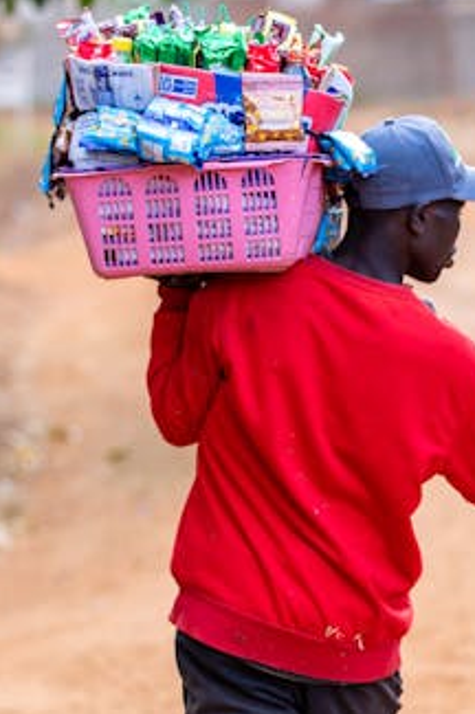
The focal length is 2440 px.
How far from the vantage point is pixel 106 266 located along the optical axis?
4.44 meters

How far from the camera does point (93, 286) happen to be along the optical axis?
24344 mm

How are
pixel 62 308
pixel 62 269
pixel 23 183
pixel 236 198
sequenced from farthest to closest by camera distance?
pixel 23 183 > pixel 62 269 > pixel 62 308 > pixel 236 198

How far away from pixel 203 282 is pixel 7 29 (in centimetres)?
6045

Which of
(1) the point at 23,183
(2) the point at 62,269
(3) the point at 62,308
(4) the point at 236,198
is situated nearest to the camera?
(4) the point at 236,198

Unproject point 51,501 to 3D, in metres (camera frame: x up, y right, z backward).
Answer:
(-0.79, -1.01, -13.27)

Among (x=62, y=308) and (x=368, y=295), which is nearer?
(x=368, y=295)

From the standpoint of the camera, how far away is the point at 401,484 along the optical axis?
4.53 meters

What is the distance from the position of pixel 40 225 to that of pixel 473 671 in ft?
88.6

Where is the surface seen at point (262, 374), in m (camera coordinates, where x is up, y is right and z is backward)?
(-0.03, 0.05, -4.48)

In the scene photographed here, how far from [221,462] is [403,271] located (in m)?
0.50

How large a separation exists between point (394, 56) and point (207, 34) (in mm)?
55582

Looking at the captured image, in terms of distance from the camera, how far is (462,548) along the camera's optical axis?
10692mm

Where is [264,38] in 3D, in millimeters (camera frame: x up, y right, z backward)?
(582, 51, -4499)

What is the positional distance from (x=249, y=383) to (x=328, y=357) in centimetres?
15

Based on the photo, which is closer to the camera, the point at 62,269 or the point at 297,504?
the point at 297,504

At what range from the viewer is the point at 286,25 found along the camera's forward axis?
4.52 meters

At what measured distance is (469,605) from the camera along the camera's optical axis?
9.64 m

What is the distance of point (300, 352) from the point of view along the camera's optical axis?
14.7 ft

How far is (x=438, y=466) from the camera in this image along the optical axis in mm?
4568

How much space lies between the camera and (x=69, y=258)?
2851 centimetres

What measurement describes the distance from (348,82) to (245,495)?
79 cm
